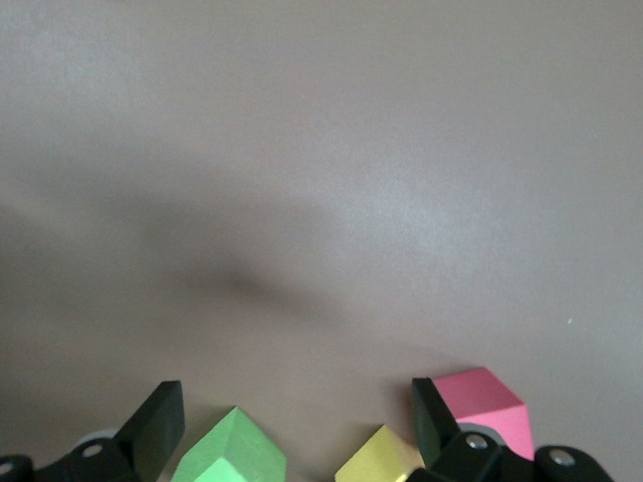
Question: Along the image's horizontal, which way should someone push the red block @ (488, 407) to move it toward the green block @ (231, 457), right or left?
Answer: left

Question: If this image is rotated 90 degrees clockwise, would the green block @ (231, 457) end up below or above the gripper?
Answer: above

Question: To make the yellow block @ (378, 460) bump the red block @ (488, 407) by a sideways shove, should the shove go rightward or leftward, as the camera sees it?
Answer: rightward

